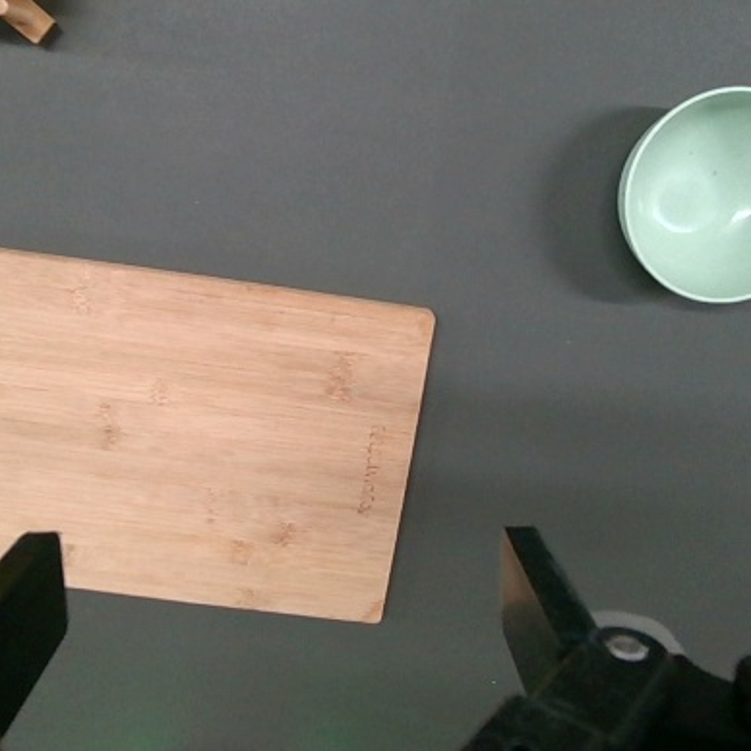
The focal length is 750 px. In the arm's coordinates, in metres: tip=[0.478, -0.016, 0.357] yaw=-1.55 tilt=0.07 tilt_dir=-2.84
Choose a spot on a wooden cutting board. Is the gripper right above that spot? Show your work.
Wooden cutting board: pixel (208, 432)
Spot straight below the gripper: (309, 308)
Gap right in the image ≈ -0.073 m
Gap up in the image ≈ -0.087 m
Image right, in the arm's axes = (cos(yaw), sin(yaw)) = (cos(-1.55), sin(-1.55)) = (0.021, -1.000)
Image up, in the arm's axes = (-sin(yaw), cos(yaw)) = (1.000, 0.021)
Move = gap right · image right + gap up · image up = -0.073 · (0.021, -1.000) + (-0.087) · (1.000, 0.021) = (-0.089, 0.071) m
Goal = tip + move = (0.478, -0.016) + (-0.089, 0.071) = (0.389, 0.055) m
Length of the move = √((-0.089)² + 0.071²) = 0.114 m
Lined up (within 0.02 m)? 0.114 ≥ 0.02, so no
